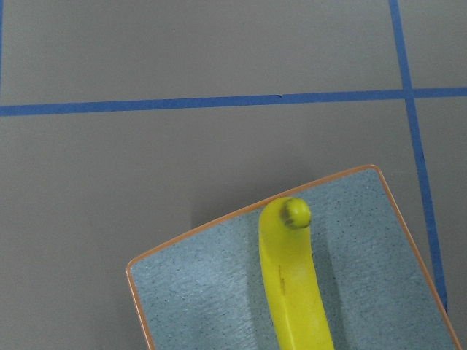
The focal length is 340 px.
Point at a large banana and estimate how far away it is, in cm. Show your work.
Position in the image: (287, 266)
Endpoints: (263, 281), (314, 272)
Apparent span = √((314 − 263)² + (281 − 272)²) = 52 px
Real span ≈ 3.7 cm
Distance from the camera = focal length × real span / apparent span = 340 × 3.7 / 52 = 24.2 cm
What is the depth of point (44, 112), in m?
0.318
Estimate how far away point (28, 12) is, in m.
0.331
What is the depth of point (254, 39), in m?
0.345
